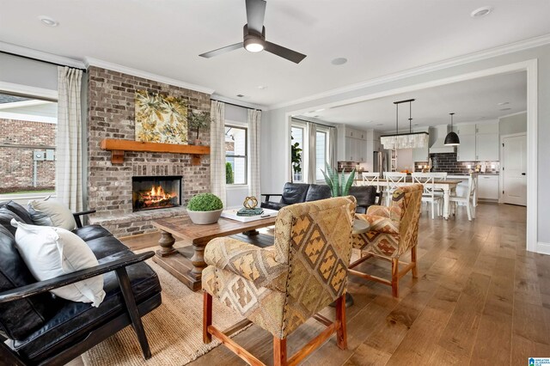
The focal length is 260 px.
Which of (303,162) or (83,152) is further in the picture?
(303,162)

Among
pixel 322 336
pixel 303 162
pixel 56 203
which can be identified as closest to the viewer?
pixel 322 336

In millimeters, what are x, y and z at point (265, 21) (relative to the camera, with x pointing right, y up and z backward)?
(-111, 1817, -2881)

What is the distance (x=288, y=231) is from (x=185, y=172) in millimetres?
4401

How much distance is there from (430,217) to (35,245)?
6.32 meters

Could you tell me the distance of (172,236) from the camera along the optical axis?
3.03m

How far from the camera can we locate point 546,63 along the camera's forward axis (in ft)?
10.5

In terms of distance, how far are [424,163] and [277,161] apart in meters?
6.34

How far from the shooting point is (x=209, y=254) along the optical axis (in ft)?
4.59

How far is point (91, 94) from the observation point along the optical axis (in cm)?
392

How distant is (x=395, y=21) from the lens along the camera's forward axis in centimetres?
287

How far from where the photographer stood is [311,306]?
1.29 meters

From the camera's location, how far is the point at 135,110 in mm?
4375

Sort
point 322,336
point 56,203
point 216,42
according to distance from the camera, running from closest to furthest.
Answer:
point 322,336 < point 56,203 < point 216,42

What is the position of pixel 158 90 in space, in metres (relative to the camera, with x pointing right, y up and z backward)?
(-2.09, 1.66, -4.62)

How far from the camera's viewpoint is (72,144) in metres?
3.90

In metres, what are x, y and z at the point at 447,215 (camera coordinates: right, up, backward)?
(3.58, -0.67, -5.34)

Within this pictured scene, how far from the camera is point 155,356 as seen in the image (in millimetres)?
1483

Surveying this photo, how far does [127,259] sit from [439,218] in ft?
19.6

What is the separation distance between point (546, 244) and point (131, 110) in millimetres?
6276

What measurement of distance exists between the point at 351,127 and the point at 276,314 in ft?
29.5

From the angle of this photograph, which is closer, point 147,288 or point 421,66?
point 147,288

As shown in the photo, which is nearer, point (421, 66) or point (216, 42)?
point (216, 42)
